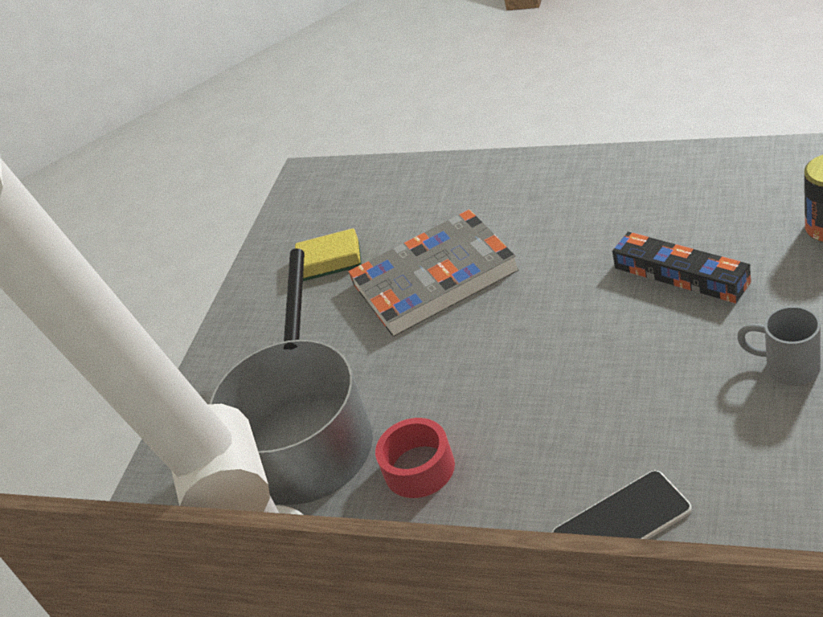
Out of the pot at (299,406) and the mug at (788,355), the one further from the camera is the pot.
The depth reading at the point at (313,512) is 5 feet.
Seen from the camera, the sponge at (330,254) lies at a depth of 6 feet.
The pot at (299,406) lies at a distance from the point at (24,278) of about 2 feet.
